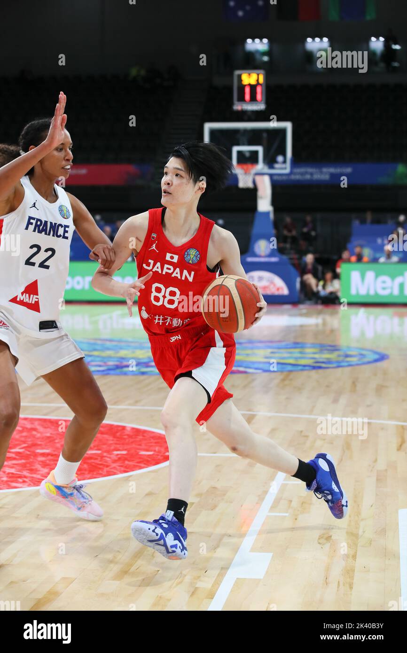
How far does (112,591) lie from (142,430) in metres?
3.20

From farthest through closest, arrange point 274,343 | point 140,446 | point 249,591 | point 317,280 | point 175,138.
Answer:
point 175,138 > point 317,280 > point 274,343 > point 140,446 > point 249,591

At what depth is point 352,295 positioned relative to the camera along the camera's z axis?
19688 millimetres

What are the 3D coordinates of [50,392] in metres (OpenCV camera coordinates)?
(-1.64, 0.71, 8.29)

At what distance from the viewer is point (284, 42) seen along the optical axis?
25.9 metres

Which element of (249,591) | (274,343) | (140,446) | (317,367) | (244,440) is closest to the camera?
(249,591)

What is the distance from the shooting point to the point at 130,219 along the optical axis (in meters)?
3.81

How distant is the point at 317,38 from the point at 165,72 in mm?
5339

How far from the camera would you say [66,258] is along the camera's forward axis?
3.95 metres

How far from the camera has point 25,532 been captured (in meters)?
3.90

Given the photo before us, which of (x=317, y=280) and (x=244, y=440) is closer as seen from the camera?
(x=244, y=440)

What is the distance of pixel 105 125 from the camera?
82.8 feet

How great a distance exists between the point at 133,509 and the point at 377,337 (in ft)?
31.1

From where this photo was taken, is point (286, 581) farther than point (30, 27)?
No

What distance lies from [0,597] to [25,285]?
4.86ft

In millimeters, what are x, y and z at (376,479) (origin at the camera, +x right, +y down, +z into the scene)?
(1089, 962, 4879)

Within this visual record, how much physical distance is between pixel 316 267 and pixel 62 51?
1321cm

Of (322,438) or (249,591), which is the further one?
(322,438)

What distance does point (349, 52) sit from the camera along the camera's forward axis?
25.5m

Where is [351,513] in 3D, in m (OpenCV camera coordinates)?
(0.80, 1.01, 4.21)

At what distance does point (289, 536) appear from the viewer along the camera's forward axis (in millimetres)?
3832

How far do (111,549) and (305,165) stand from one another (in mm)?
19384

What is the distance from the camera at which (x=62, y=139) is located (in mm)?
3652
